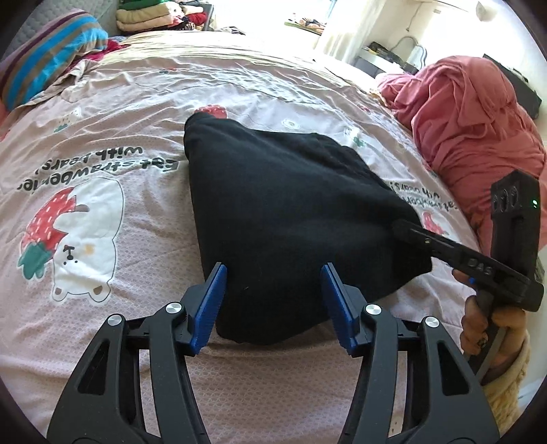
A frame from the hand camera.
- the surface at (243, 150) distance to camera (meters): 0.184
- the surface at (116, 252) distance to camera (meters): 0.149
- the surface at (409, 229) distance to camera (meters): 0.161
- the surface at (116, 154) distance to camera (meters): 0.210
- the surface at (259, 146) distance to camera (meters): 0.202
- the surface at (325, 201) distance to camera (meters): 0.162
